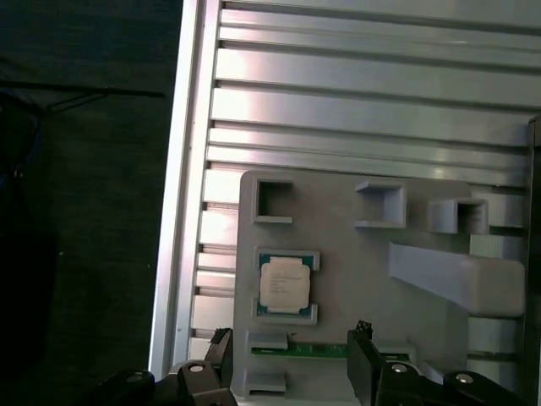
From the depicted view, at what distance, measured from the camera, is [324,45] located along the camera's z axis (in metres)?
0.325

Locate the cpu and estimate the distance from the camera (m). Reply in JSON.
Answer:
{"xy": [286, 283], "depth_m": 0.294}

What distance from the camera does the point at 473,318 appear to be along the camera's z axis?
12.40 inches

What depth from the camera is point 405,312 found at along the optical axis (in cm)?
30.9

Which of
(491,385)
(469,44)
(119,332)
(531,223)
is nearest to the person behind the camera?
(491,385)

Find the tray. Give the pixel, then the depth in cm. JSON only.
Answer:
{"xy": [355, 271], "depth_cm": 31.0}

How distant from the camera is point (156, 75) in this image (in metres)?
1.188

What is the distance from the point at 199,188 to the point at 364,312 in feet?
0.633

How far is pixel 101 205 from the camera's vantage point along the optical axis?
1.162m

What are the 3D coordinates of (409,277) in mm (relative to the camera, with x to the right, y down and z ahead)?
(113, 56, 270)

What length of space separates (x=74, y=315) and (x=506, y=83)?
131.0cm

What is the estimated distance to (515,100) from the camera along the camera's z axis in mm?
322

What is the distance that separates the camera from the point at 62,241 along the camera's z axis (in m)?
1.155

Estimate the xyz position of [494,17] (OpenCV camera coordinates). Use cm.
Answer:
(22.0, -18.7, 32.5)

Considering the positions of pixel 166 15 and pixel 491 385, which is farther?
pixel 166 15

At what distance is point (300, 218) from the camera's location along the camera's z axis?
0.312 m

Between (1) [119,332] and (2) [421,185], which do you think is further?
(1) [119,332]

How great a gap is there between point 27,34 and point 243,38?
131.1cm

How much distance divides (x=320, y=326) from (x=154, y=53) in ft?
3.927
